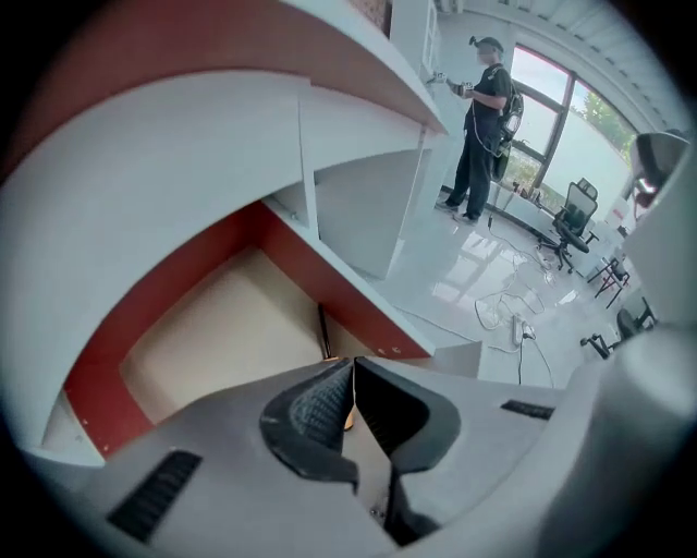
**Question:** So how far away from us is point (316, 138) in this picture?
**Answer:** 11.9cm

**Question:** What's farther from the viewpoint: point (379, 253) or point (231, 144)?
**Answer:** point (379, 253)

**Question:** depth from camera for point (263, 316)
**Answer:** 18.8cm

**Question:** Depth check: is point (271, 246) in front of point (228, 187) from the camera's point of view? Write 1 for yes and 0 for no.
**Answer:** 0

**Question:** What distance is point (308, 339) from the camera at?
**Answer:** 20.2cm

